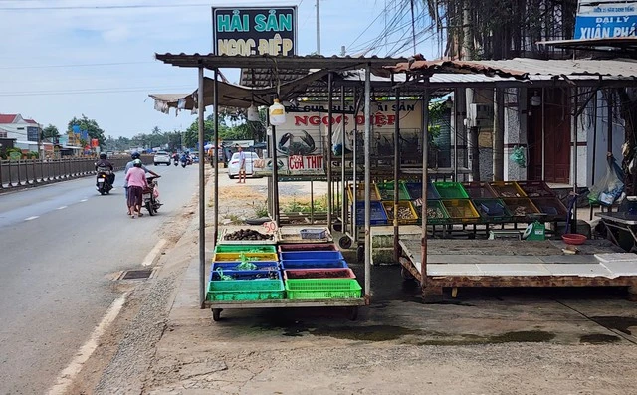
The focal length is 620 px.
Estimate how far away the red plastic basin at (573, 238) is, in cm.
764.8
